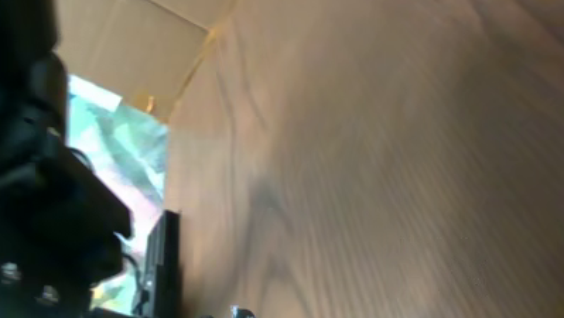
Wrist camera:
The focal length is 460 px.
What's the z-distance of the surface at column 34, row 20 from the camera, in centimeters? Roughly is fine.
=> I'd say 18 centimeters.
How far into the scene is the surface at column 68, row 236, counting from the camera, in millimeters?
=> Approximately 172 millimeters.
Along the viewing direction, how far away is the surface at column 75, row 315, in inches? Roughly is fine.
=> Roughly 7 inches.
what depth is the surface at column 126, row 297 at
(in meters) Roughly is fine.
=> Depth: 0.53 meters.
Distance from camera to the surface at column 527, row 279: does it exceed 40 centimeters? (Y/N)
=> N
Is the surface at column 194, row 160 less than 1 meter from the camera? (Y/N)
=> Y
